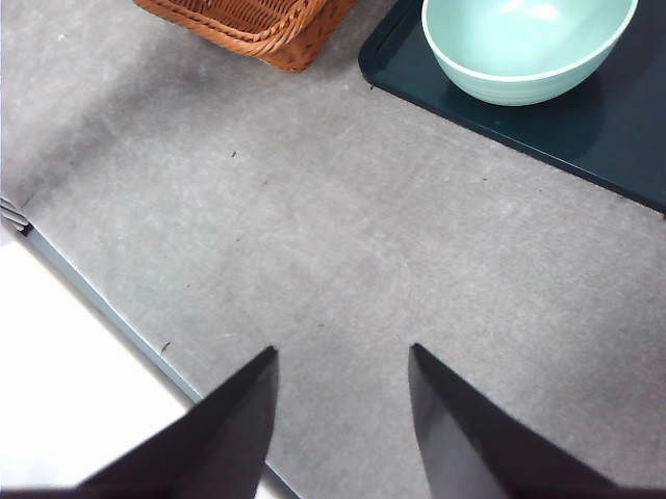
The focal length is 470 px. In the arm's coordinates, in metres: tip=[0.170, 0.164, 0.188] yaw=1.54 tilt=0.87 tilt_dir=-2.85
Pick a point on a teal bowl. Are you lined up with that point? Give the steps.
Teal bowl: pixel (512, 52)
Spot straight below the gripper: (442, 420)
Gap right in the picture ≈ 0.071 m
Gap up in the picture ≈ 0.242 m
Picture right, in the arm's axes = (cos(yaw), sin(yaw)) = (cos(1.54), sin(1.54)) = (0.031, 1.000)
Picture up, in the arm's axes = (-sin(yaw), cos(yaw)) = (-1.000, 0.031)
Move = gap right × picture right + gap up × picture up = 0.071 × (0.031, 1.000) + 0.242 × (-1.000, 0.031) = (-0.240, 0.079) m
Target = tip + move = (0.170, 0.164) + (-0.240, 0.079) = (-0.070, 0.243) m
Length of the move = √((-0.240)² + 0.079²) = 0.253 m
Lined up (within 0.02 m)? 0.253 ≥ 0.02, so no
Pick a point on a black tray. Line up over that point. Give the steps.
Black tray: pixel (599, 132)
Spot straight below the gripper: (442, 420)
Gap right in the picture ≈ 0.112 m
Gap up in the picture ≈ 0.168 m
Picture right, in the arm's axes = (cos(yaw), sin(yaw)) = (cos(1.54), sin(1.54)) = (0.031, 1.000)
Picture up, in the arm's axes = (-sin(yaw), cos(yaw)) = (-1.000, 0.031)
Move = gap right × picture right + gap up × picture up = 0.112 × (0.031, 1.000) + 0.168 × (-1.000, 0.031) = (-0.165, 0.117) m
Target = tip + move = (0.170, 0.164) + (-0.165, 0.117) = (0.005, 0.281) m
Length of the move = √((-0.165)² + 0.117²) = 0.202 m
Lined up to begin with (within 0.02 m)? 0.202 ≥ 0.02, so no
